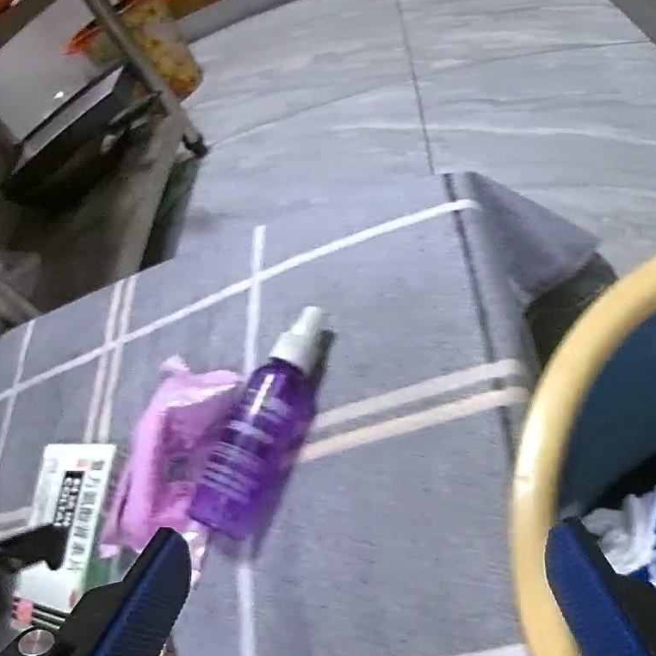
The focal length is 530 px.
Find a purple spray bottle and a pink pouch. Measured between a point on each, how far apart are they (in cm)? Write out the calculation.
Purple spray bottle: at (251, 454), depth ≈ 24.2 cm
Pink pouch: at (180, 423), depth ≈ 23.9 cm
Difference in the image plane ≈ 3.7 cm
Depth difference = 24.2 - 23.9 = 0.3 cm
Total distance = √(difference in the image plane² + depth difference²) = √(3.7² + 0.3²) = 3.7 cm
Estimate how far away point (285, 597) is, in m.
0.229
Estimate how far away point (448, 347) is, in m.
0.260
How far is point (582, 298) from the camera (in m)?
0.368
